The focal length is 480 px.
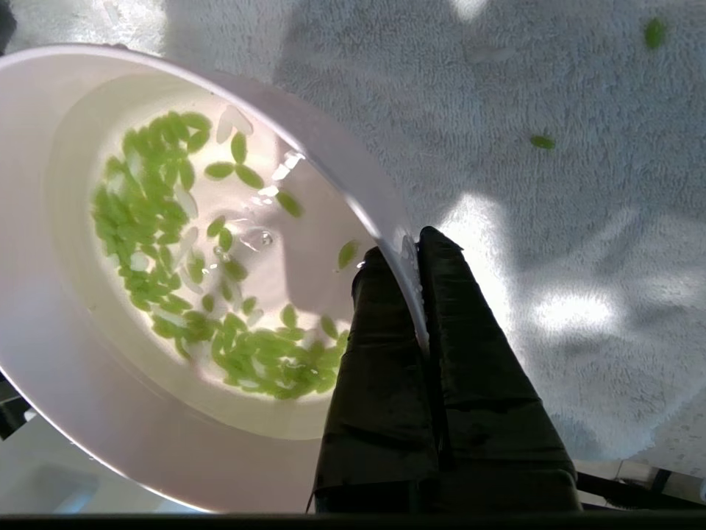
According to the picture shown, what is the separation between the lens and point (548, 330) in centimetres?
18.7

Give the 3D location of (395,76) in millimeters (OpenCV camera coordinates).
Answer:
(14, -63, 159)

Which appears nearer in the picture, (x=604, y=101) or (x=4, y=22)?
(x=604, y=101)

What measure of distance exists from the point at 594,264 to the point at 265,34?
14.4 cm

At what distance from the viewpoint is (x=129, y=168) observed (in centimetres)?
15.1

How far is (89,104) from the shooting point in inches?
5.25

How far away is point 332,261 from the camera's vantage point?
0.489ft

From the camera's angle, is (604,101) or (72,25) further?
(72,25)

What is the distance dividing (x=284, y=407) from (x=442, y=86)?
0.125 meters

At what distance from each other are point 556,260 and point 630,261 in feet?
0.082

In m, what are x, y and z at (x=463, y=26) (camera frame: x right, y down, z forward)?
(0.035, -0.074, 0.147)

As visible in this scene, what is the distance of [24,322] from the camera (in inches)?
6.32

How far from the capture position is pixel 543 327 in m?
0.188

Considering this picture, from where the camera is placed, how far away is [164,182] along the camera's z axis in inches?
5.92

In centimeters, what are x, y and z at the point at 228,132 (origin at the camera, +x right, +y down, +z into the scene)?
(-3.5, -3.8, 13.8)

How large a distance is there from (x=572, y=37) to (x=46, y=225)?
174 mm

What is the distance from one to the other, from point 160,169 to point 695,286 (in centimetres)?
18.2

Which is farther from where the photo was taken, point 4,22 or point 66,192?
point 4,22

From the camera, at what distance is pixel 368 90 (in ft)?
0.548

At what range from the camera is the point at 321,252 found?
14.9cm
